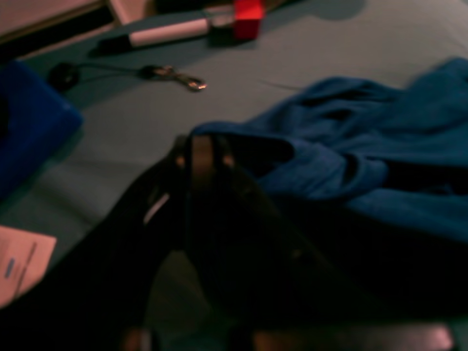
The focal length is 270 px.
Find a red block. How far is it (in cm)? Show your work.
Pixel: (247, 30)
Opposite edges: (235, 19), (261, 19)
Apparent size = 261 - 235 = 26 px
Actual size ~ 3.0 cm
Distance from the camera = focal length * actual size / apparent size = 270 * 3.0 / 26 = 31.2 cm
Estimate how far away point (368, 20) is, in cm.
31.8
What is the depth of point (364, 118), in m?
0.239
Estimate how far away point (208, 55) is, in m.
0.320
